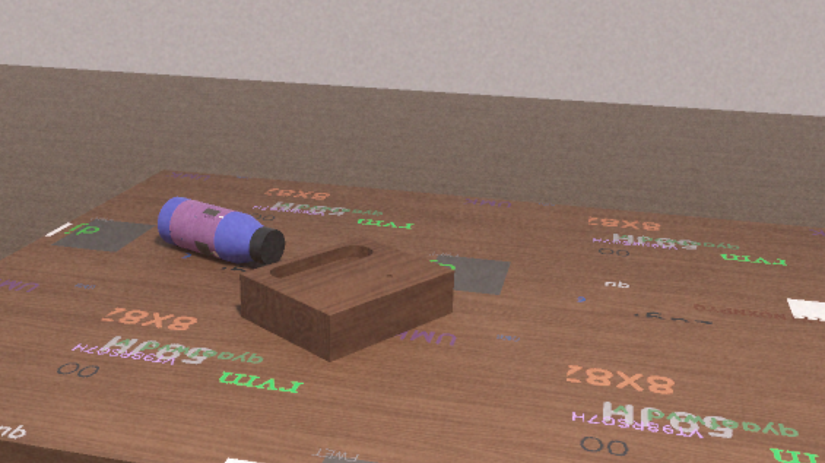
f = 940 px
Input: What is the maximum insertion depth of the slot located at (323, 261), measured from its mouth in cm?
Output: 1.0
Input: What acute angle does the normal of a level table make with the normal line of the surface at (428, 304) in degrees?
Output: 90
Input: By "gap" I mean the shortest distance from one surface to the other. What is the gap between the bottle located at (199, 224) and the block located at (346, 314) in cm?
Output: 5.3
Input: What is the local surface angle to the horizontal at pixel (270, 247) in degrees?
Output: 90
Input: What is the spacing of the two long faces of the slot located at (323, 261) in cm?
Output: 2.8
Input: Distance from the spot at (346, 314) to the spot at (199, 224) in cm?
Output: 21.7
